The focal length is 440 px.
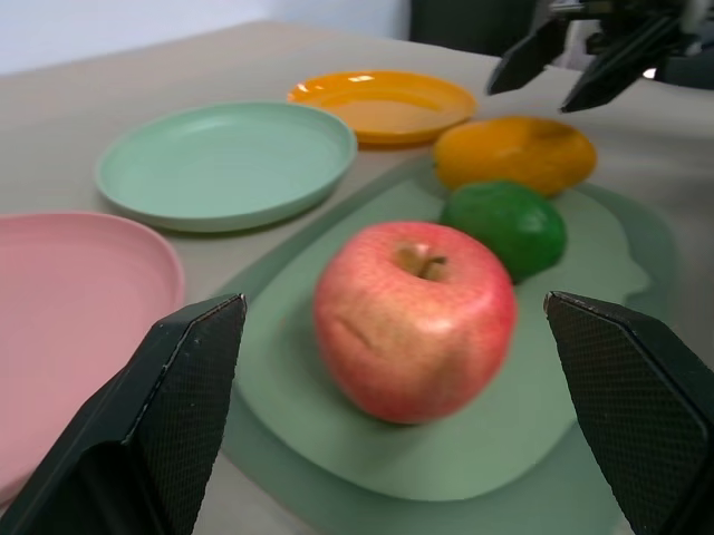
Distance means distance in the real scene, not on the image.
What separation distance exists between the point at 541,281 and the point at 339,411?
14.0cm

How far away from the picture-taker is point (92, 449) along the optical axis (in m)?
0.055

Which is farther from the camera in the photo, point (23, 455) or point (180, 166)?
point (180, 166)

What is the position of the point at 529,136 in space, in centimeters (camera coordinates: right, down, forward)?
(11.6, -8.9, 29.1)

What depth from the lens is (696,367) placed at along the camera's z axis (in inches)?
2.53

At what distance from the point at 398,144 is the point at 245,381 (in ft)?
0.925

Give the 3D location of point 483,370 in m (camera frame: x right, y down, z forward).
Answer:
(0.044, 0.035, 0.151)

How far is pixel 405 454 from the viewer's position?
169 mm

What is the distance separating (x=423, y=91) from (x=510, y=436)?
0.417 m

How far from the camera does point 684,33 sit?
0.239 metres

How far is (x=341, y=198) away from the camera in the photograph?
12.79 inches

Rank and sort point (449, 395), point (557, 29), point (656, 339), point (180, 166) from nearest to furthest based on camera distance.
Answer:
point (656, 339)
point (449, 395)
point (557, 29)
point (180, 166)

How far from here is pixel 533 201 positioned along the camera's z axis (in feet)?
0.748

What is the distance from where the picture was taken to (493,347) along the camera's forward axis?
152 mm

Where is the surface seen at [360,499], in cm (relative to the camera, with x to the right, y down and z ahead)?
(0.2, 8.3, 15.7)

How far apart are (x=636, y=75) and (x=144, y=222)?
314 millimetres

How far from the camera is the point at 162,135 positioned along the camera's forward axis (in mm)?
392

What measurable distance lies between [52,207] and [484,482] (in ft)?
1.091

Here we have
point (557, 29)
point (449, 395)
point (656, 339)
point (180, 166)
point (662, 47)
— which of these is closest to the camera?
point (656, 339)

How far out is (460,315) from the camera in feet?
0.490

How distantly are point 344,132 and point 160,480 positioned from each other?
1.114 feet

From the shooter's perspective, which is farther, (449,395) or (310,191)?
(310,191)

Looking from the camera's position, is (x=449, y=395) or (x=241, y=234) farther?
(x=241, y=234)
